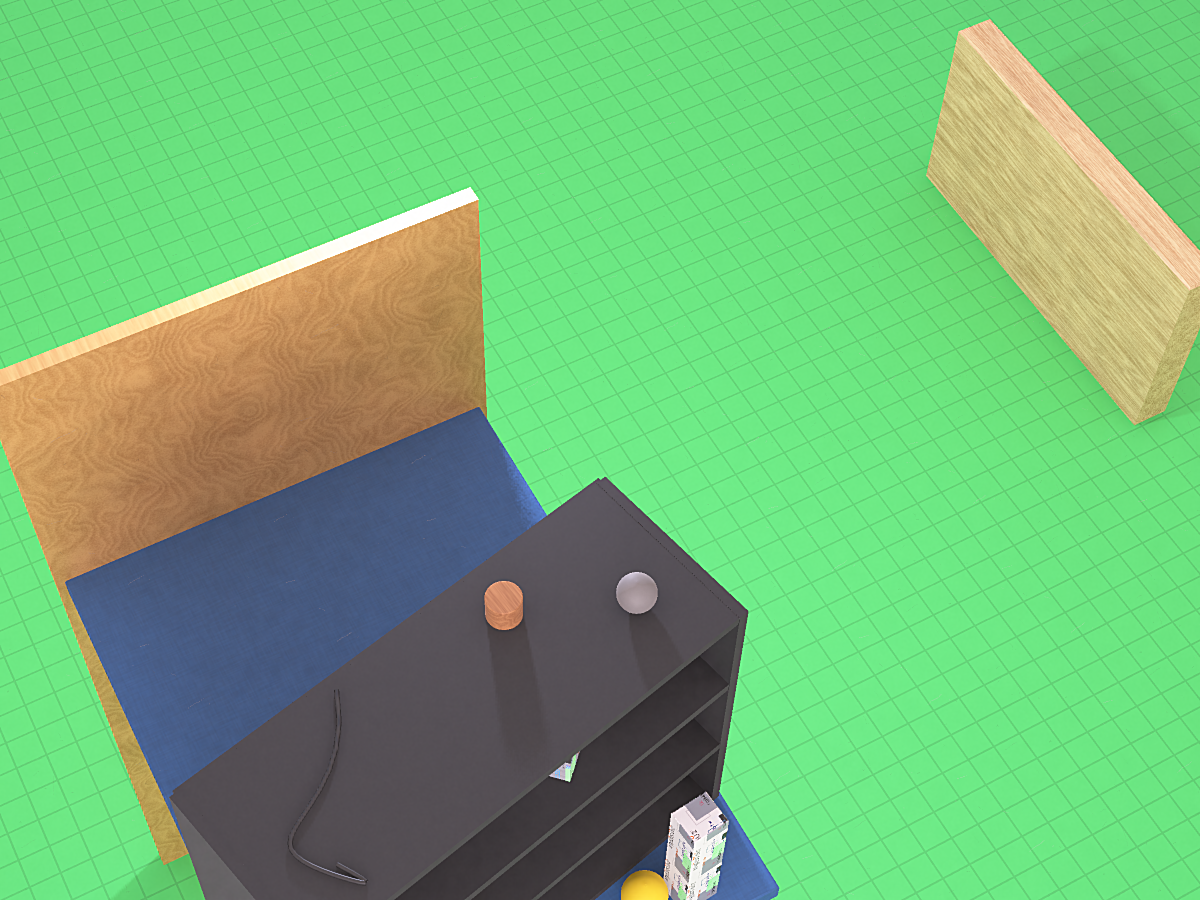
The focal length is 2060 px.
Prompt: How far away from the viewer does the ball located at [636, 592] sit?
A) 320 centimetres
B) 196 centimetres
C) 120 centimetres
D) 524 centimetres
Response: B

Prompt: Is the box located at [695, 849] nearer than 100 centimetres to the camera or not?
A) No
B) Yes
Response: A

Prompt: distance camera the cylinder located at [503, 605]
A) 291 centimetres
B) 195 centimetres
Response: B

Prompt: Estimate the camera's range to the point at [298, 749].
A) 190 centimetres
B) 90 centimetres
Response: A

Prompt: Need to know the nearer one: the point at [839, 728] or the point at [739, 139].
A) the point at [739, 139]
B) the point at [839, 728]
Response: B

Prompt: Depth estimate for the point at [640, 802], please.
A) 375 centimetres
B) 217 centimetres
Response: B

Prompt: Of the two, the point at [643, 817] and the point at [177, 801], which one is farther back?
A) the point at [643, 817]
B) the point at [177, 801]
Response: A

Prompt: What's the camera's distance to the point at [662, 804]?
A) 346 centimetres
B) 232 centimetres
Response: B

